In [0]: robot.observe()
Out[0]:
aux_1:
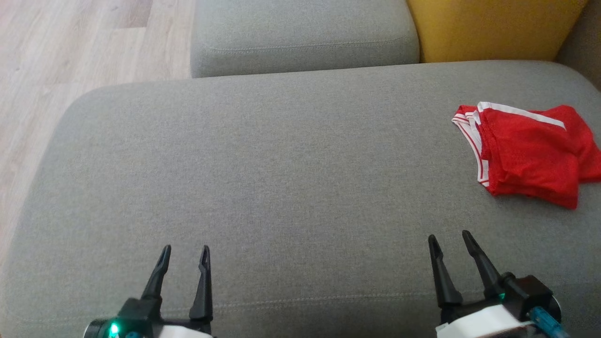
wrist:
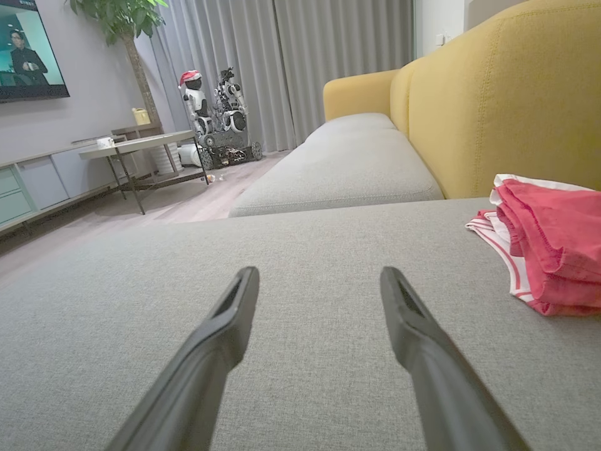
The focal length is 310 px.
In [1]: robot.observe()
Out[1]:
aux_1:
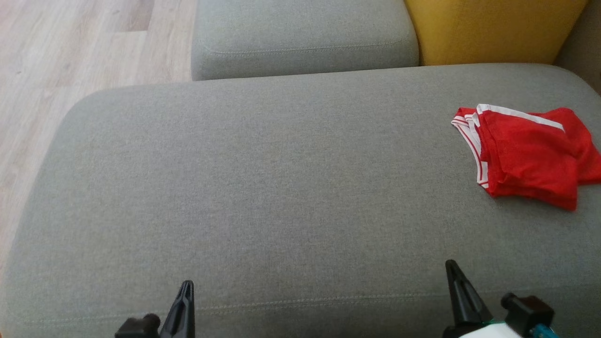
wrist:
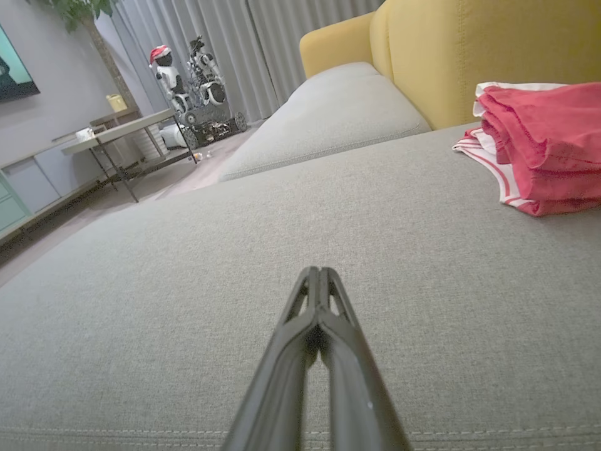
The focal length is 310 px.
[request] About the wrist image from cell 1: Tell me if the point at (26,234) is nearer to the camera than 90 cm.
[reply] No.
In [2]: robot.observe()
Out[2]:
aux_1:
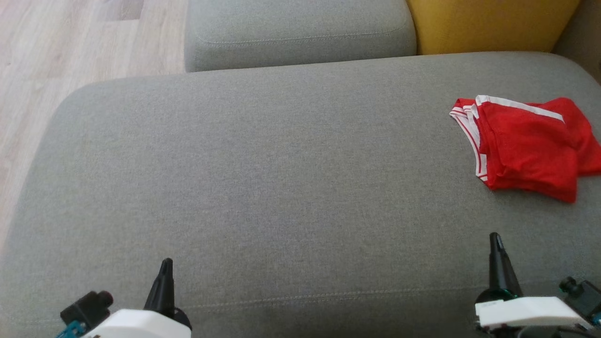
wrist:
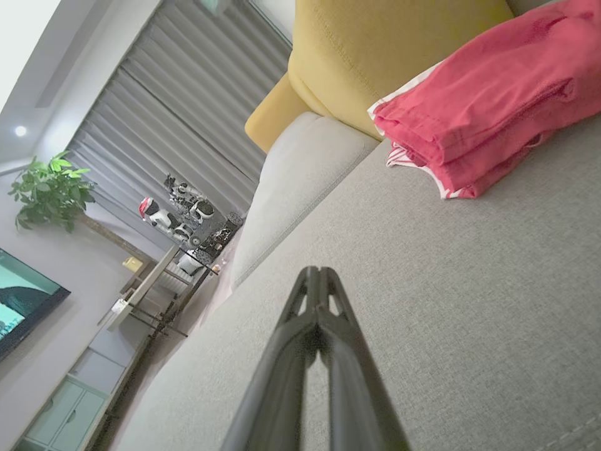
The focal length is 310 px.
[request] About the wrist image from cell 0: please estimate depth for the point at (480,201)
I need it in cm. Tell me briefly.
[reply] 49 cm or so.
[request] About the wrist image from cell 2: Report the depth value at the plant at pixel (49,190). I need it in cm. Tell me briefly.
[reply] 309 cm from the camera.
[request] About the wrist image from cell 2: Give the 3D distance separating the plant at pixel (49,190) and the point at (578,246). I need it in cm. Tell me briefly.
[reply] About 393 cm apart.
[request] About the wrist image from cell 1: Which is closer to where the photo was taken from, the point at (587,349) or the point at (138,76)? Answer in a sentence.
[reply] The point at (587,349) is closer.
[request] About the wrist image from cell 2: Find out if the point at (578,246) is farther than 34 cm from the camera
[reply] No.
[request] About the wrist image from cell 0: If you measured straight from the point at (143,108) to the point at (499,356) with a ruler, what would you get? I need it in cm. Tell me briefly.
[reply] Straight line: 397 cm.
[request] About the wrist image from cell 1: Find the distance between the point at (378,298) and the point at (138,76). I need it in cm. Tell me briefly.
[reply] Roughly 454 cm in a straight line.
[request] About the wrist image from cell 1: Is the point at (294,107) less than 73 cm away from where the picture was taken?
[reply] No.
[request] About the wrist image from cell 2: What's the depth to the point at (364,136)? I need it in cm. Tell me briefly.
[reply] Somewhere near 81 cm.
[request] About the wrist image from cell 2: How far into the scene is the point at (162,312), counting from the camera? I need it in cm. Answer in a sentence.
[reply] It's roughly 308 cm from the lens.
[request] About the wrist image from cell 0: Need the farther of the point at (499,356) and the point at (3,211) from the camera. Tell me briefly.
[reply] Probably the point at (3,211).
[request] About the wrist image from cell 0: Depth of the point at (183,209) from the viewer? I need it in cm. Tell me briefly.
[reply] 217 cm from the camera.
